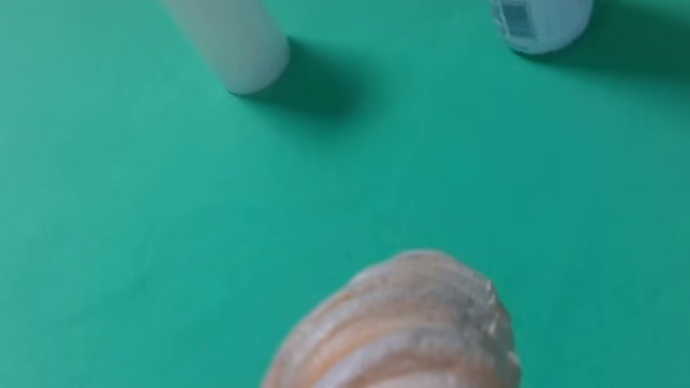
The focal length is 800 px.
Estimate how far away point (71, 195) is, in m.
0.530
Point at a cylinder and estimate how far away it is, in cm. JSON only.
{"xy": [220, 25], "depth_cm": 46.9}
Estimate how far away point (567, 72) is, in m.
0.431
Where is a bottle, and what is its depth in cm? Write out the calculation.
Position in the image: (536, 5)
Edge pixels: (493, 13), (590, 13)
Size in the image = 590 - 493 = 97 px
True size: about 5.3 cm
Distance from the camera = focal length * true size / size in the image = 800 * 5.3 / 97 = 43.7 cm
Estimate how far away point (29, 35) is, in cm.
65.0
